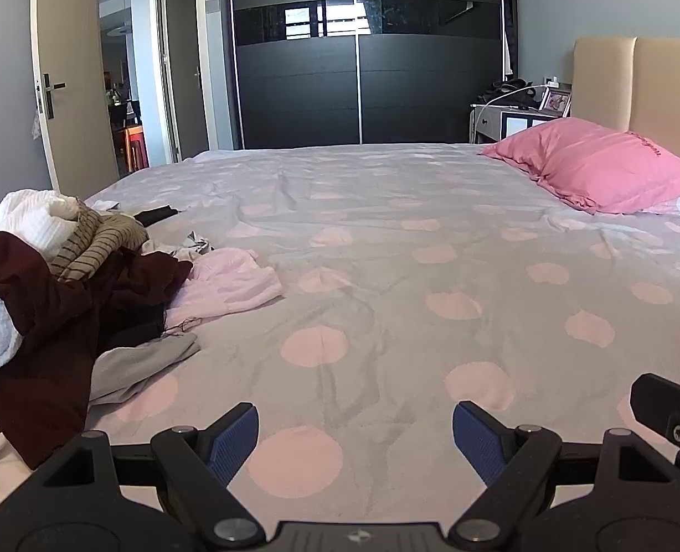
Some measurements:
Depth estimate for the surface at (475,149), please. 142.2 cm
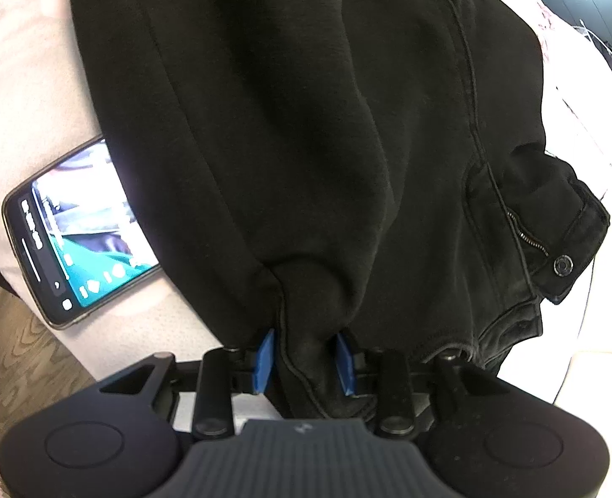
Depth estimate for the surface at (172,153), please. 11.7 cm
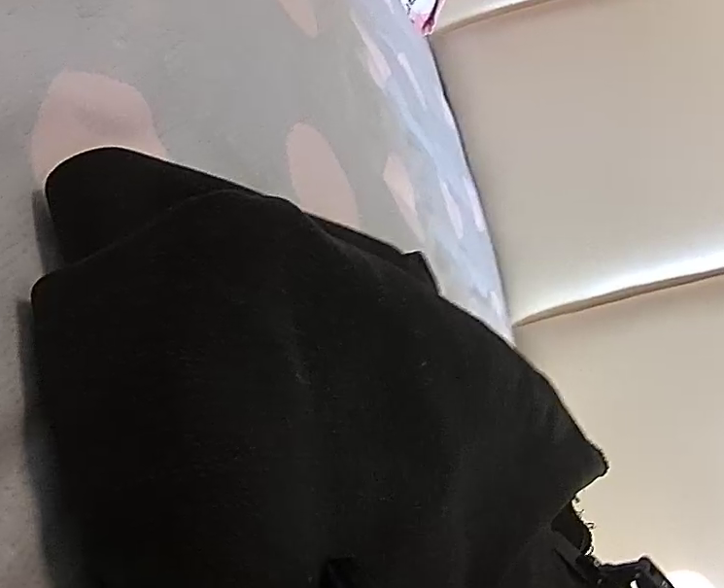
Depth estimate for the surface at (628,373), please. 80.8 cm
